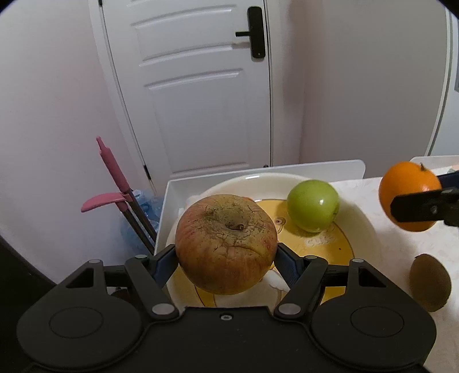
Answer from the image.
(1) How much is the width of the tan apple at x=225, y=236? Tell me briefly.
Solution: Maybe 6.3 cm.
(2) Estimate the real-world distance between the green apple at x=313, y=202 and the tan apple at x=225, y=236. Tell me briefly.
Solution: Around 10.7 cm.
